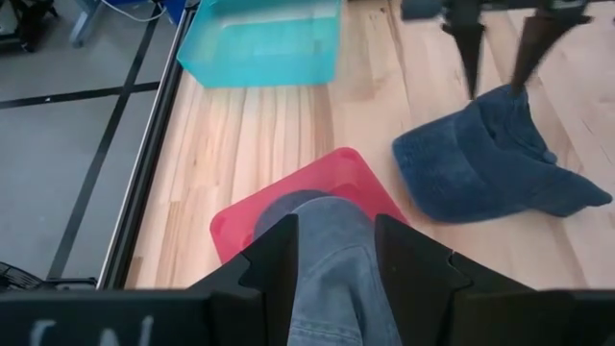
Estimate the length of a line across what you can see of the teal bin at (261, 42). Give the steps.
Physical size ≈ 26.3 cm
Edges: (182, 43), (338, 43)
Size in pixels = 338 − 182 = 156 px
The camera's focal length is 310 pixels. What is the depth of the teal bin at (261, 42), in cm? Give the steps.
Distance from the camera = focal length × physical size ÷ size in pixels = 310 × 26.3 ÷ 156 = 52.3 cm
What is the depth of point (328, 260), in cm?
27.2
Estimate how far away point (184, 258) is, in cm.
40.4
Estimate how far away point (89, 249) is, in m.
1.426
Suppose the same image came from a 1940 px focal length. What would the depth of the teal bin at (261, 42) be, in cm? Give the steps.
Distance from the camera = focal length × physical size ÷ size in pixels = 1940 × 26.3 ÷ 156 = 327.1 cm
